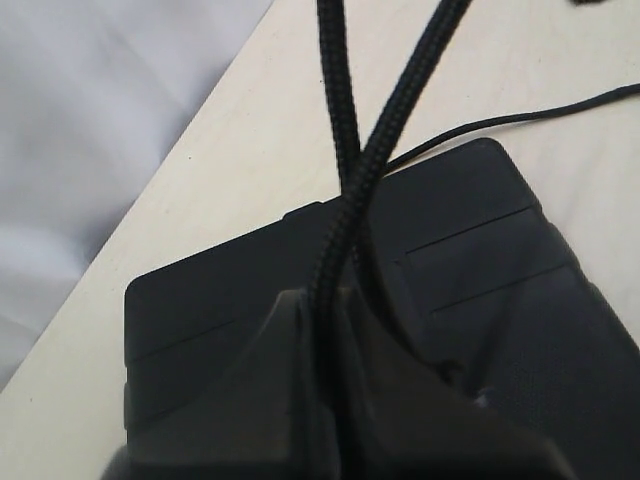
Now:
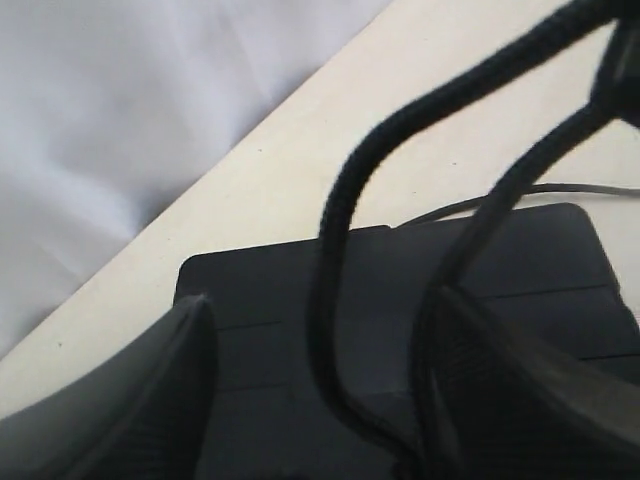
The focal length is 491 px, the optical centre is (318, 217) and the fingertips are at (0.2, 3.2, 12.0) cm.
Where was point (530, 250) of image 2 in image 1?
[452, 192]
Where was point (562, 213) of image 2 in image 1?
[477, 149]
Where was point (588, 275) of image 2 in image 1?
[509, 203]
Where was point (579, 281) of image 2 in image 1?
[502, 210]
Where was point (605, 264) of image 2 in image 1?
[524, 188]
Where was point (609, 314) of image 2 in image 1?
[534, 234]
